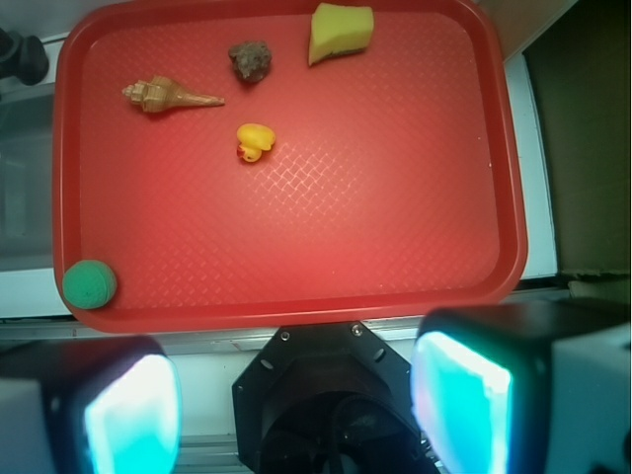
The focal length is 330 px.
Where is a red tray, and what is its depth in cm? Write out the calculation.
Position in the image: (494, 197)
Endpoints: (53, 171), (516, 147)
Size in pixels = √((516 - 53)² + (171 - 147)²) = 464 px
Actual size ≈ 40.9 cm
Distance from the camera = focal length × actual size / size in pixels = 330 × 40.9 / 464 = 29.1 cm
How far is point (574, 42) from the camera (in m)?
0.252
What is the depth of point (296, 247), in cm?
28.4
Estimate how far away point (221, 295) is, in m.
0.280
